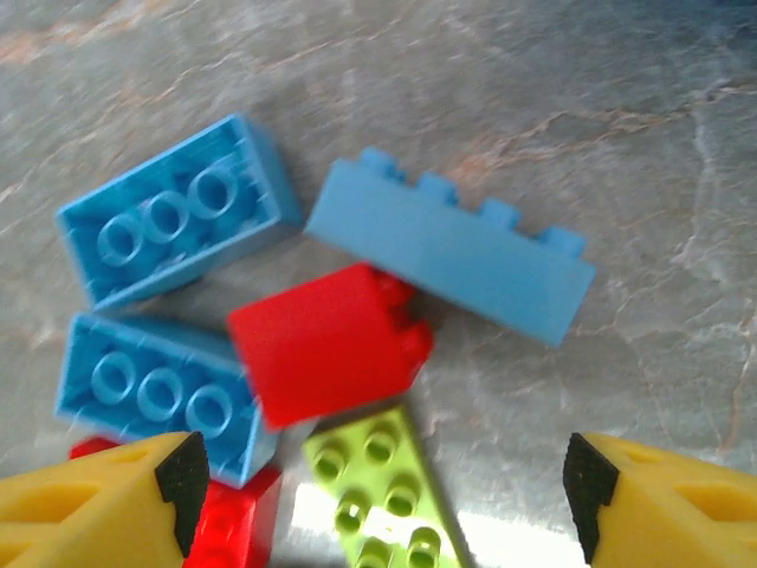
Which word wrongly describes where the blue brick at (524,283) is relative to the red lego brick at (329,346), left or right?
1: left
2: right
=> 1
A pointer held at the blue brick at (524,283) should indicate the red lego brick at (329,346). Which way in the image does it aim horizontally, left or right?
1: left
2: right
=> 1
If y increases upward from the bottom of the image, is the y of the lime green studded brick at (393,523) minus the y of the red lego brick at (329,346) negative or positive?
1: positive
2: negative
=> 2
